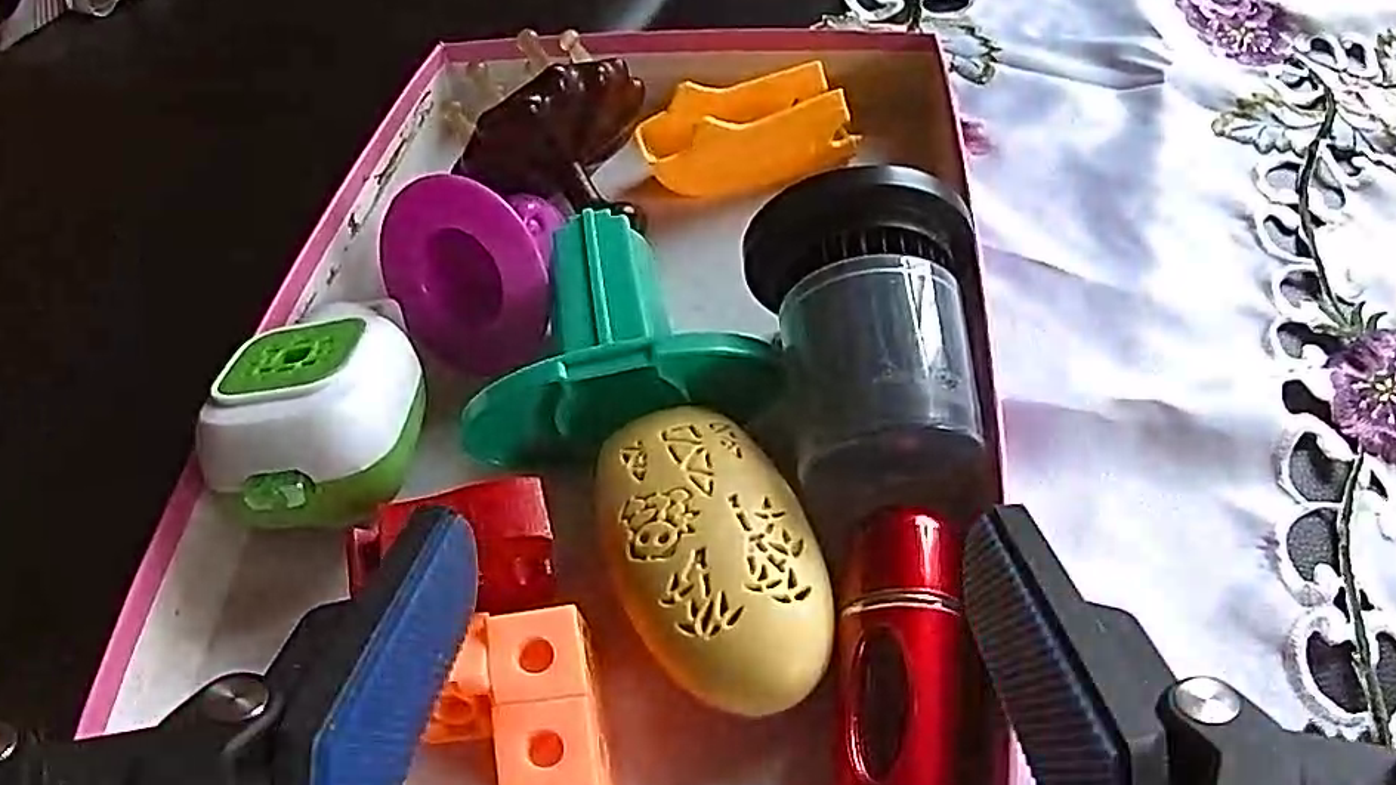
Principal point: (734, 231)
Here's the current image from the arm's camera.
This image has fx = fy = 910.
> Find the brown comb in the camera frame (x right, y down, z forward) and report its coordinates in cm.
[-4.3, -4.5, 25.2]
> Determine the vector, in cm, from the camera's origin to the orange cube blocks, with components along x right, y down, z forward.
[-3.5, 8.4, 15.9]
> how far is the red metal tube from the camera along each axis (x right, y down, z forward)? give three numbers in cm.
[3.3, 7.7, 15.7]
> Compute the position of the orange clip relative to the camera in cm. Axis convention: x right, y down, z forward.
[0.9, -4.4, 27.5]
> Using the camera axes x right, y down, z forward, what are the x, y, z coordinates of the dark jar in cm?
[3.5, 1.2, 19.2]
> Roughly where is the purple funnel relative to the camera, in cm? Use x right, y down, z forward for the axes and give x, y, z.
[-6.9, -0.1, 23.9]
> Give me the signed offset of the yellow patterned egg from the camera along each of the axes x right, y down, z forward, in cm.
[-0.1, 5.5, 17.1]
